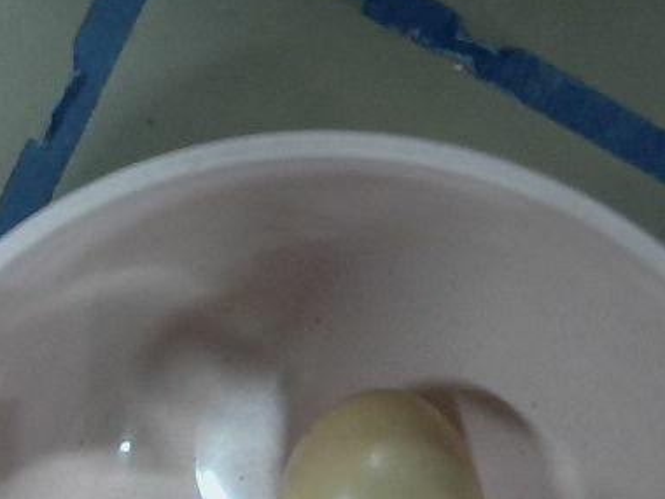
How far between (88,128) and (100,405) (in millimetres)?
59

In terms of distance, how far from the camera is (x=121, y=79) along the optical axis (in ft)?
0.565

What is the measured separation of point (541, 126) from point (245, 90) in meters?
0.064

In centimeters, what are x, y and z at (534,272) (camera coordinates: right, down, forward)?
(3.8, 0.4, 15.3)

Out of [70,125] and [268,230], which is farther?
[70,125]

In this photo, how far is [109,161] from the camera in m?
0.175

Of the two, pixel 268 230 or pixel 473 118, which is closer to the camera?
pixel 268 230

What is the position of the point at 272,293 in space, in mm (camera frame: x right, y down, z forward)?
(-12, 9, 166)

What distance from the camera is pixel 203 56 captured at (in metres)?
0.172

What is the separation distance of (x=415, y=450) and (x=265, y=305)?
0.139ft

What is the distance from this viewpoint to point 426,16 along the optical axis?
6.74 inches

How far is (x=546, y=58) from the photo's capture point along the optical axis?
173 millimetres

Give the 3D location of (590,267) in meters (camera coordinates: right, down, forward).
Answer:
(0.047, 0.003, 0.150)

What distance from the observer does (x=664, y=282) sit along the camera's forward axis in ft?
0.520

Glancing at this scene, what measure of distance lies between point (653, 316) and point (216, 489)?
9.8cm

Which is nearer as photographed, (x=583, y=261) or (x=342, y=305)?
(x=583, y=261)

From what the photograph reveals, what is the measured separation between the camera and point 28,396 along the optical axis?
0.145m

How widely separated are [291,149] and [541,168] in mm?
77

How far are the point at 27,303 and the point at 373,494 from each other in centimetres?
7.1

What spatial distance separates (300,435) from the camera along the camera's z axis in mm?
177

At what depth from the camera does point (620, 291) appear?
0.502ft
